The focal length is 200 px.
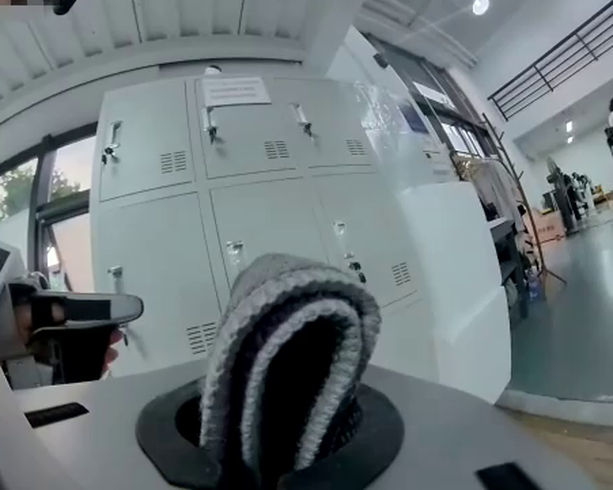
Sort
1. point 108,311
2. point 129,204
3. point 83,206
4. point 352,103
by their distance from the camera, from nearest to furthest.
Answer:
point 108,311
point 129,204
point 352,103
point 83,206

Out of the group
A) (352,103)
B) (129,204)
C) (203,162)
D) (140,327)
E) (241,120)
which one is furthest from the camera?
(352,103)

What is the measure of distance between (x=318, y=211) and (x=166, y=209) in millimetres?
397

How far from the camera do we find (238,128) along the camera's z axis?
1.777 ft

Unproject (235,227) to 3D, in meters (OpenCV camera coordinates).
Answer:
(-0.169, -0.044, 0.474)

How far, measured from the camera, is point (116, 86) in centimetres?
84.3

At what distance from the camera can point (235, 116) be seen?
549 millimetres

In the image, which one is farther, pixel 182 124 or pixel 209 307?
pixel 182 124

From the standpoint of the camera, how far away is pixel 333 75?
152.4 cm

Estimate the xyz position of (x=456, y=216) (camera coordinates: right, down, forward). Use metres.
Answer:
(0.591, -0.112, 0.741)

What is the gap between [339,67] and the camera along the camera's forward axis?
1.598m

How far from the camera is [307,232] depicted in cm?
54.1

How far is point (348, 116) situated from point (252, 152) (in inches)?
17.19

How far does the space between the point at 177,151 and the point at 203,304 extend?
1.357ft

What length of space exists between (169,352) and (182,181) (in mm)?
416

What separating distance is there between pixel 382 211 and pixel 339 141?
0.897ft

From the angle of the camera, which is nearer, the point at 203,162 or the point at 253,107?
the point at 203,162

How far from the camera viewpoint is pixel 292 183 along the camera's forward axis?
0.560m

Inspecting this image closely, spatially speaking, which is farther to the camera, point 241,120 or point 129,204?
point 241,120

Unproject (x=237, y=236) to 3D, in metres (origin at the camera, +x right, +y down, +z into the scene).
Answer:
(-0.164, -0.020, 0.470)

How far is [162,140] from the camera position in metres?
0.448

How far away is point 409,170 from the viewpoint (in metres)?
0.799

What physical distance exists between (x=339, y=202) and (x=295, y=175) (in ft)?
0.487
